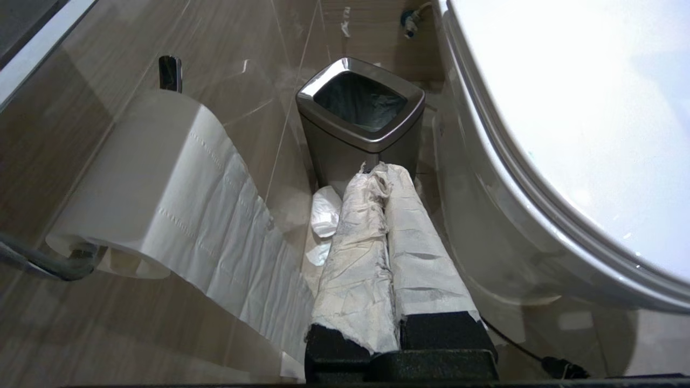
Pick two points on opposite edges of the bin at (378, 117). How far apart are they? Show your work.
Physical size ~ 24.7 cm
Endpoints: (305, 136), (423, 106)
Apparent size = sqrt((423 - 305)**2 + (136 - 106)**2) = 122 px
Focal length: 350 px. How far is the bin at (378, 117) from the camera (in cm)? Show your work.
Depth = focal length * physical size / apparent size = 350 * 24.7 / 122 = 70.9 cm
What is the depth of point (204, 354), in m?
0.395
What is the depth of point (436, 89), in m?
1.106
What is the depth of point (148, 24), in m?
0.286
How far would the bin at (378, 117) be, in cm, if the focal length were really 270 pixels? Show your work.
Depth = focal length * physical size / apparent size = 270 * 24.7 / 122 = 54.7 cm
